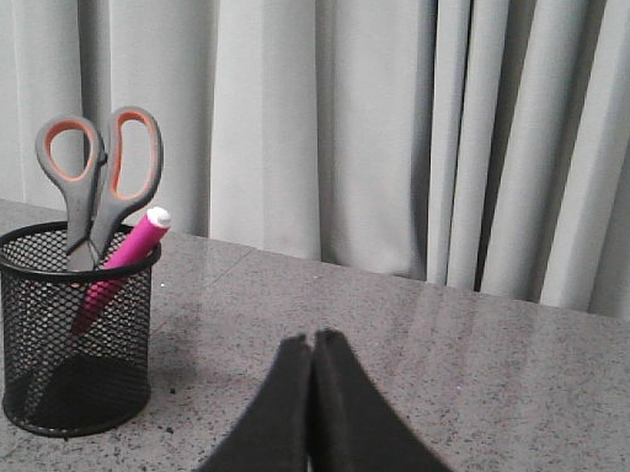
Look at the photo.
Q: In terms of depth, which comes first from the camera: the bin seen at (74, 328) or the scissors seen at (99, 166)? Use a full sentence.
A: Of the bin seen at (74, 328) and the scissors seen at (99, 166), the lower depth value goes to the bin.
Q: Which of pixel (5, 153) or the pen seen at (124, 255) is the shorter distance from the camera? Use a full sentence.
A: In the comparison between pixel (5, 153) and the pen seen at (124, 255), the closer to the camera is the pen seen at (124, 255).
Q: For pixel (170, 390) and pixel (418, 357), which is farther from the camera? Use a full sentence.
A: Of pixel (170, 390) and pixel (418, 357), the more remote from the camera is pixel (418, 357).
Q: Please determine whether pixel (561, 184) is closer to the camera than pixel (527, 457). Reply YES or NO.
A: NO
